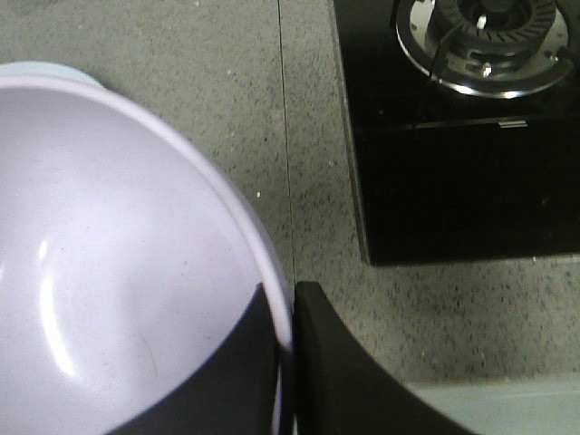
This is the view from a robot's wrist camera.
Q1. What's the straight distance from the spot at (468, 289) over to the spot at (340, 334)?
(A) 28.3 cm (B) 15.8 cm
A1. A

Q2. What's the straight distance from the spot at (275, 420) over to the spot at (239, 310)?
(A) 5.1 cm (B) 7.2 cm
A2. A

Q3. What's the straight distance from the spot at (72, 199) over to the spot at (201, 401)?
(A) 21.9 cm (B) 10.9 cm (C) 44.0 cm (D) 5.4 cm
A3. B

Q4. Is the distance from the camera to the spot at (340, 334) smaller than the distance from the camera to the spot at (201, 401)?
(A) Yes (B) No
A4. B

